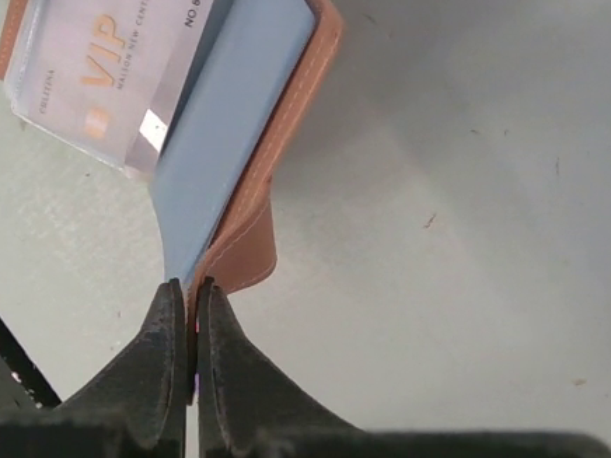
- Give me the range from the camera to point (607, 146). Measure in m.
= 0.196
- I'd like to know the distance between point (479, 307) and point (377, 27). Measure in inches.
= 4.0
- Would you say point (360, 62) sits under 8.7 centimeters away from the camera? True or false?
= false
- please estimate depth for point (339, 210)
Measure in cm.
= 22.4
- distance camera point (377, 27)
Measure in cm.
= 19.7
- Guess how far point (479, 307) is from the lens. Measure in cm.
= 22.5
